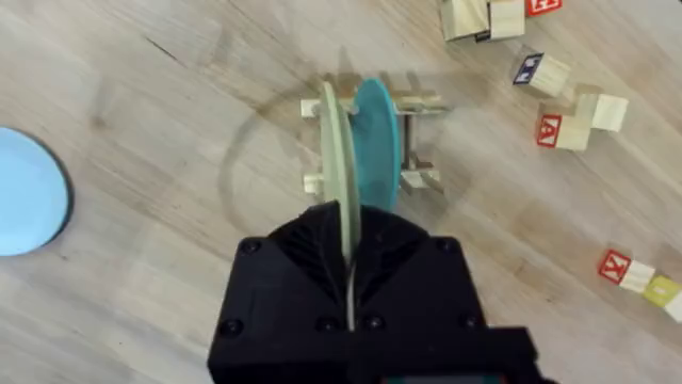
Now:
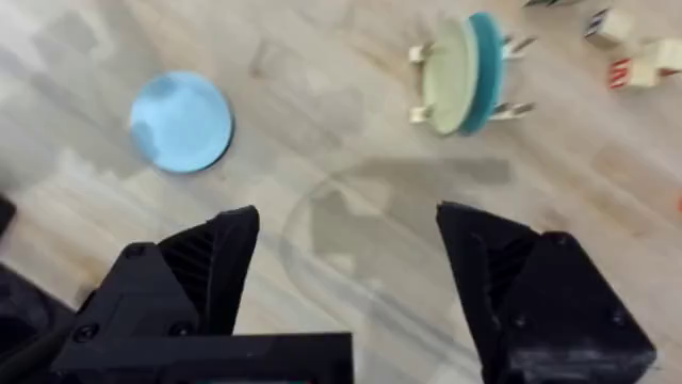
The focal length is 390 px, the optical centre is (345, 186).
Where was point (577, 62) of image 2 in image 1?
[503, 113]
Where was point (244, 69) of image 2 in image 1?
[80, 119]
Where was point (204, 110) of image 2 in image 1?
[26, 174]
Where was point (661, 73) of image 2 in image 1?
[596, 131]
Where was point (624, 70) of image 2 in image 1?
[554, 129]
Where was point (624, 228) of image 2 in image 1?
[541, 293]
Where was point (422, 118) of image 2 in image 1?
[316, 189]
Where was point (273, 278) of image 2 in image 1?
[146, 366]
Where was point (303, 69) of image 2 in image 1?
[162, 119]
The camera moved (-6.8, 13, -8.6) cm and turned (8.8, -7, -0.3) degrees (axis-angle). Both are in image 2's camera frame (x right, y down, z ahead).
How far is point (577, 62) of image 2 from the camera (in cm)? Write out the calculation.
Match in image 1: (503, 113)
Lens distortion: small
With the camera's turn undone = (503, 113) rotated by (-8.8, 7, 0.3) degrees = (559, 172)
Shift in y = 172 - 62 = 110 px
Pixels from centre = 172 - 186 = -14 px
Depth = (focal length * move down - pixels from centre * move ahead) / shift = (390 * 13 - (-14) * (-8.6)) / 110 = (5070 - 120.4) / 110 = 4949.6 / 110 = 45.0 cm
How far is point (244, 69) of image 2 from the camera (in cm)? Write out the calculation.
Match in image 1: (80, 119)
Lens distortion: small
With the camera's turn undone = (80, 119) rotated by (-8.8, 7, 0.3) degrees = (148, 181)
Shift in y = 181 - 69 = 112 px
Pixels from centre = 181 - 186 = -5 px
Depth = (focal length * move down - pixels from centre * move ahead) / shift = (390 * 13 - (-5) * (-8.6)) / 112 = (5070 - 43) / 112 = 5027 / 112 = 44.9 cm
